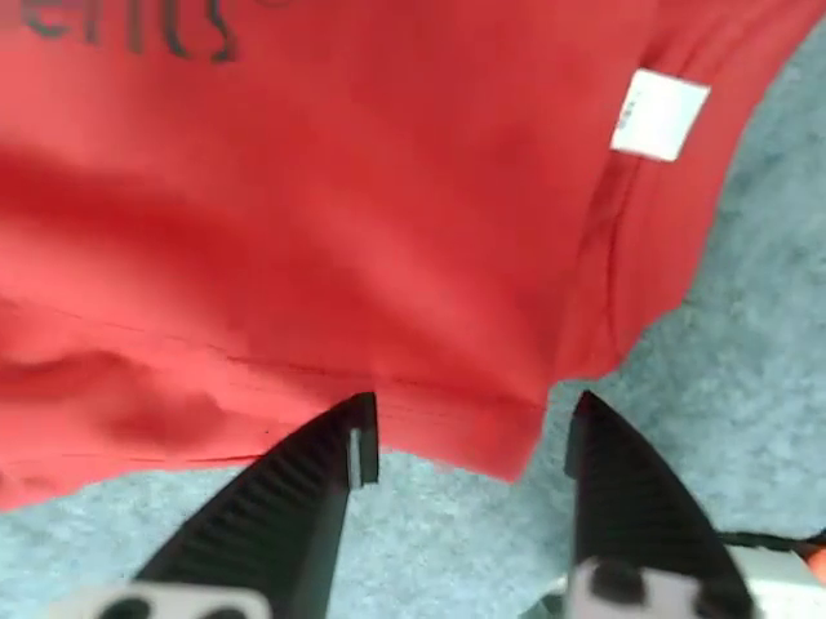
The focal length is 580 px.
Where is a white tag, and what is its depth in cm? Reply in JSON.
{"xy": [658, 115], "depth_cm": 12.3}
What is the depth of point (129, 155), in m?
0.123
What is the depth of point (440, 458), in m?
0.161
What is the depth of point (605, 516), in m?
0.091
